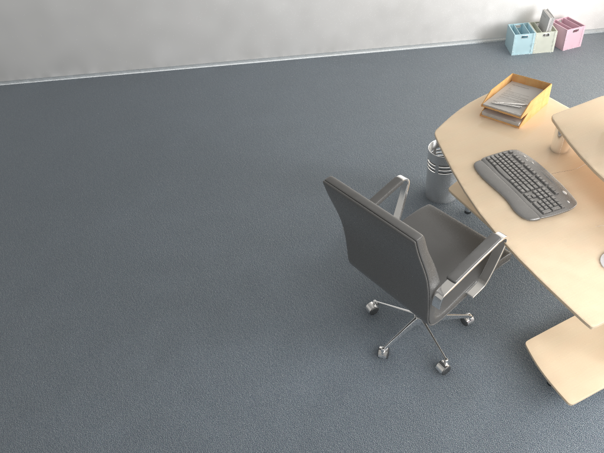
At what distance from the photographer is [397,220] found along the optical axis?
1824mm

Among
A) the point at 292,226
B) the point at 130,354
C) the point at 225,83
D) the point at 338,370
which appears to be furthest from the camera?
the point at 225,83

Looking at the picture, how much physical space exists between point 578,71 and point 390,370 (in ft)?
11.1

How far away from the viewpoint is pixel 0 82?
5607 millimetres

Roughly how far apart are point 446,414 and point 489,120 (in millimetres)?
1510

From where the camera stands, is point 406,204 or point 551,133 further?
point 406,204

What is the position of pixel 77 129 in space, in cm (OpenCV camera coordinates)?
(-202, -87, 471)

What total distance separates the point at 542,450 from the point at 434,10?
4023 mm

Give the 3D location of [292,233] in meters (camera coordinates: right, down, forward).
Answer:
(-0.06, 0.04, 3.38)

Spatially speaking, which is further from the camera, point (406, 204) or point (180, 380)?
point (406, 204)

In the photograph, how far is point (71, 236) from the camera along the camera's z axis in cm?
360

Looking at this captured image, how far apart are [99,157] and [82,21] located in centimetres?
173

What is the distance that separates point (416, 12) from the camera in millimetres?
4925

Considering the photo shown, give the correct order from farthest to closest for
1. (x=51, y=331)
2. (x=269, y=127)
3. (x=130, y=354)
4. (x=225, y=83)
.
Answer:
(x=225, y=83), (x=269, y=127), (x=51, y=331), (x=130, y=354)

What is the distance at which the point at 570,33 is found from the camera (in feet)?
15.3

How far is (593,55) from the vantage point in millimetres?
4641

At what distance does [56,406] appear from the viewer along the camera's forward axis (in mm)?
2634

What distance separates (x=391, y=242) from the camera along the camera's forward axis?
6.30 ft

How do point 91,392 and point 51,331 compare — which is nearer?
point 91,392

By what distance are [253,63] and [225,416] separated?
3.79 metres

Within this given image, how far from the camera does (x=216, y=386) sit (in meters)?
2.62

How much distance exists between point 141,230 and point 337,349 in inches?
65.3

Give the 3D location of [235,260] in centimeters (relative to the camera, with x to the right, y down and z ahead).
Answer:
(-42, 21, 326)
